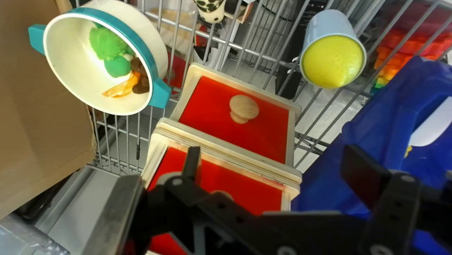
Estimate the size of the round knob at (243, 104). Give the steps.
True size: about 3.0 cm
Edges: (243, 94), (245, 122)
Size in the image = sqrt((245 - 243)^2 + (122 - 94)^2) = 28 px
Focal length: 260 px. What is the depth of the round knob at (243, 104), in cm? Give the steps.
Distance from the camera = focal length * true size / size in the image = 260 * 3.0 / 28 = 27.9 cm
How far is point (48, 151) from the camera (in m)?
0.400
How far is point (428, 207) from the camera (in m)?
0.112
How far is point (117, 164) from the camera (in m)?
0.555
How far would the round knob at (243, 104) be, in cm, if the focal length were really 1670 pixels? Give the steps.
Distance from the camera = focal length * true size / size in the image = 1670 * 3.0 / 28 = 178.9 cm
